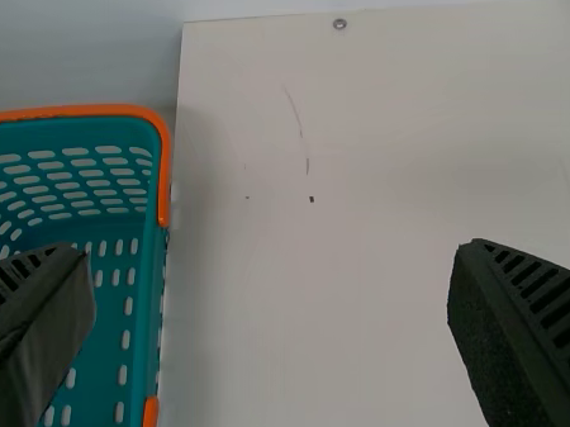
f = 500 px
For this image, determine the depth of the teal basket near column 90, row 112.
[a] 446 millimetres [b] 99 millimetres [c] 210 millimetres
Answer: a
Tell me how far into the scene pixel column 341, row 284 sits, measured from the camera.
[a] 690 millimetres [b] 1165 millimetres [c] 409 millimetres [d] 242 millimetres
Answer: c
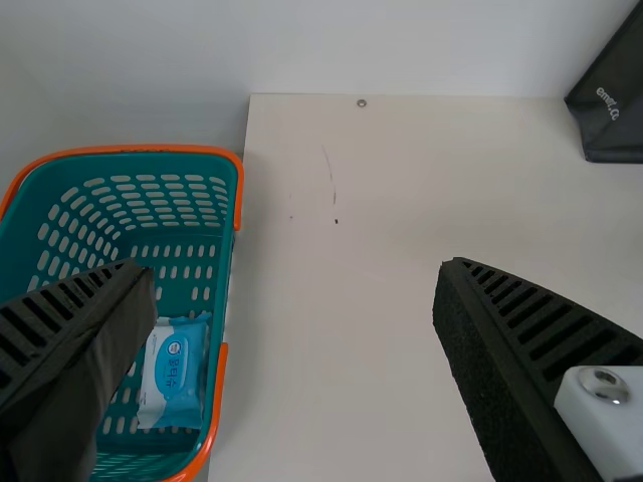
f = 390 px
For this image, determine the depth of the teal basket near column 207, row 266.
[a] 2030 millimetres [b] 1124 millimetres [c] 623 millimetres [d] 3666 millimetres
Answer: c
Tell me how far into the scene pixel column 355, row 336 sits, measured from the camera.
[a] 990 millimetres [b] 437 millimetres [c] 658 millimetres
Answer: b
